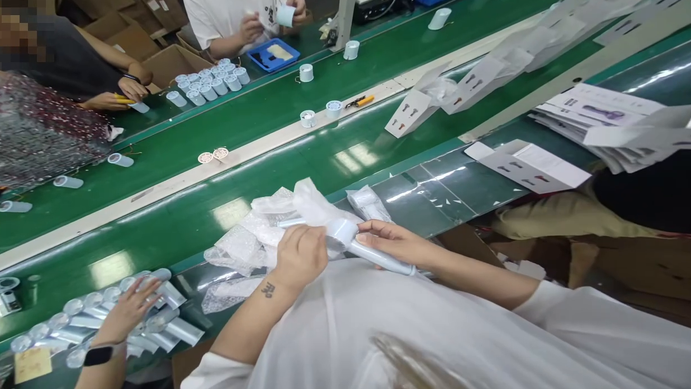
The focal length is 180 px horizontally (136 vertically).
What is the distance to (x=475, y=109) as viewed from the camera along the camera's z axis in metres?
0.811

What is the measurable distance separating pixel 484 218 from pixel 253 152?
1.124m

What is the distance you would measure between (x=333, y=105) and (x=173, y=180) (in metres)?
0.690

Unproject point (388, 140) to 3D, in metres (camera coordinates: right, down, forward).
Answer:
(0.144, -0.262, 0.718)

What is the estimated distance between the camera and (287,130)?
63.0 cm

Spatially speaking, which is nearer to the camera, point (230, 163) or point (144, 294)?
point (144, 294)

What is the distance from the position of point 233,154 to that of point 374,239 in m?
0.617

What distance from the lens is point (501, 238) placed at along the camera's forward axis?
5.234 ft

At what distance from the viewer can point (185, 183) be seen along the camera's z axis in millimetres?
505

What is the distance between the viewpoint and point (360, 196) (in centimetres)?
53.1

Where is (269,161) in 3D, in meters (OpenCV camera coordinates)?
(-0.269, -0.155, 0.582)

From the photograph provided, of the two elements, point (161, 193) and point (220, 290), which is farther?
point (161, 193)

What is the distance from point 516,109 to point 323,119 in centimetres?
50.2

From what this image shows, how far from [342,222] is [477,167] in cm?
60.0

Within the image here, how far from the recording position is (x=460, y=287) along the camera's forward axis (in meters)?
0.292

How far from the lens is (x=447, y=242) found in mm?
1338

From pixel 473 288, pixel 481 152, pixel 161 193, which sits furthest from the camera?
pixel 481 152

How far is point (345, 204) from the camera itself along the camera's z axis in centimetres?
58.4

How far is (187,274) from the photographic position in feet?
1.584

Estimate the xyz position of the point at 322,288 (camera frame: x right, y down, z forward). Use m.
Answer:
(-0.039, 0.201, 0.286)

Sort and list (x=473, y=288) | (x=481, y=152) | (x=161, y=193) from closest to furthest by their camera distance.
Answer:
(x=473, y=288), (x=161, y=193), (x=481, y=152)

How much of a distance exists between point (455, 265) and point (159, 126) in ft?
3.528

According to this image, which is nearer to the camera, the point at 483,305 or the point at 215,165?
the point at 483,305
